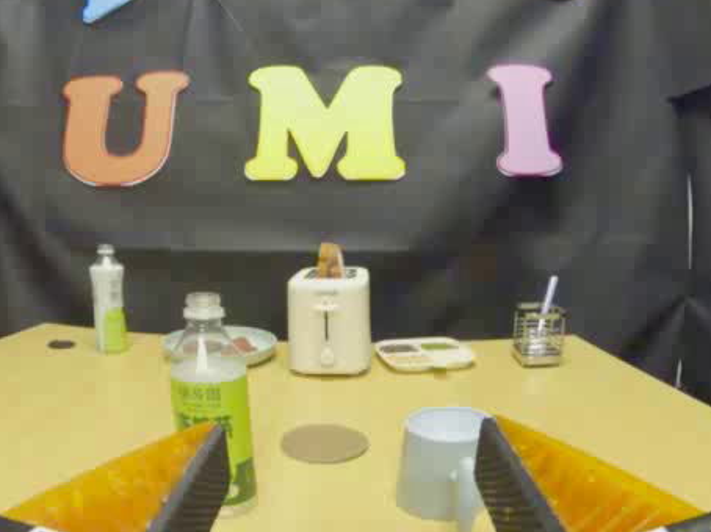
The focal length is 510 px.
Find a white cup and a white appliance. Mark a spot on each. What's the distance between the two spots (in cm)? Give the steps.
White cup: pixel (440, 432), depth ≈ 36.8 cm
White appliance: pixel (328, 299), depth ≈ 74.6 cm
Gap across the image ≈ 13.0 cm
Depth gap = 74.6 − 36.8 = 37.8 cm
Straight-line distance = √(gap across the image² + depth gap²) = √(13.0² + 37.8²) = 40.0 cm
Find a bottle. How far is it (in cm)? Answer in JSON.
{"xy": [210, 373], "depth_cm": 34.5}
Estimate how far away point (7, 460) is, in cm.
36.2
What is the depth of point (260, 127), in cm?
108.7
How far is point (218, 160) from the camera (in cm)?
107.6
